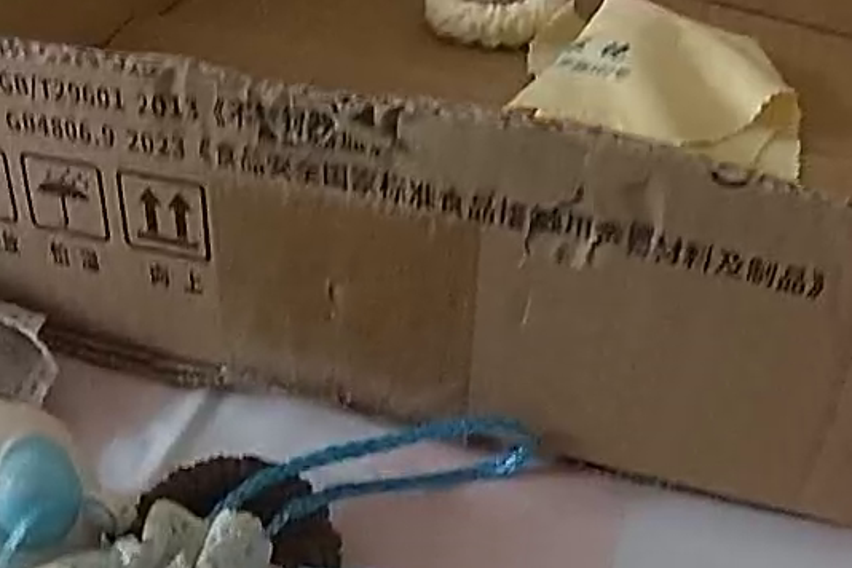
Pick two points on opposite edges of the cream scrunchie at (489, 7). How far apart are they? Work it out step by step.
True span ≈ 4.8 cm
Edges: (423, 8), (575, 8)
Span in pixels = 575 − 423 = 152 px
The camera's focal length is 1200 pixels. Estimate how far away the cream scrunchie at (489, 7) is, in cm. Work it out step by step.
Distance = focal length × true span / span in pixels = 1200 × 4.8 / 152 = 37.9 cm
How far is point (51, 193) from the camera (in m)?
0.227
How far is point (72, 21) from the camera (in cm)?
30.1
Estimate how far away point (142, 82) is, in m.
0.203
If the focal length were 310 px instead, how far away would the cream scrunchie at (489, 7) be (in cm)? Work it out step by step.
Distance = focal length × true span / span in pixels = 310 × 4.8 / 152 = 9.8 cm
